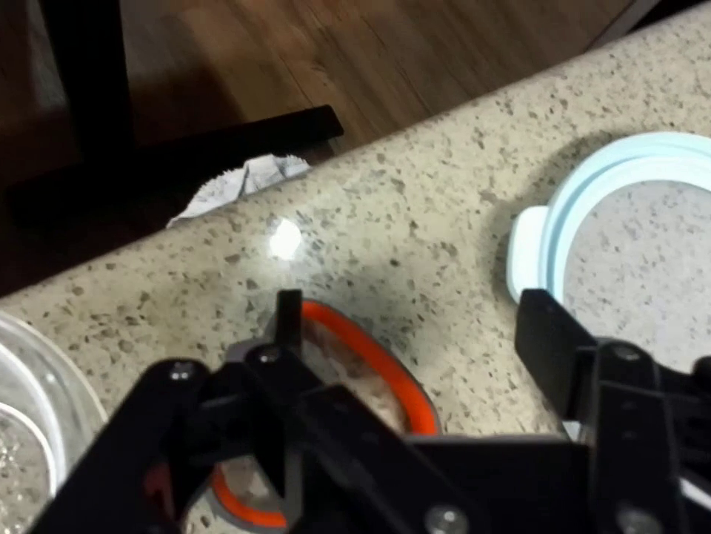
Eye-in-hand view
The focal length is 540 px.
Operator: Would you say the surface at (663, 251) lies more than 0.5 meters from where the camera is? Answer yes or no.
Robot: No.
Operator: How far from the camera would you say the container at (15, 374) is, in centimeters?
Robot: About 15.4 centimeters.
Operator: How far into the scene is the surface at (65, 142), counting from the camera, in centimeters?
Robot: About 103.7 centimeters.
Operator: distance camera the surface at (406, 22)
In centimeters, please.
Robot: About 146.4 centimeters.
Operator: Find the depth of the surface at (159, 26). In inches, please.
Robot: About 47.7 inches.
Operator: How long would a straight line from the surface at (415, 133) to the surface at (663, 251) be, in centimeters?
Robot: About 12.5 centimeters.
